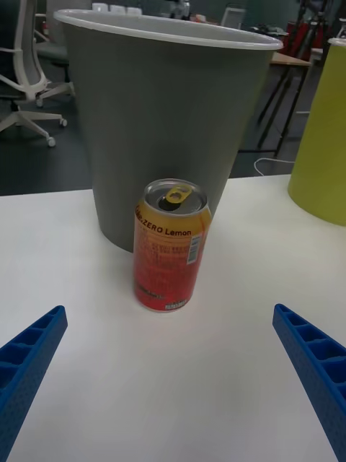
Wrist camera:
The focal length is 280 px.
**Please work out how wide the can is. [millimeters]**
62

**how long is the can actually, not in the image
[millimeters]**
129

**How far into the scene is the can, counting from the camera? [millimeters]**
225

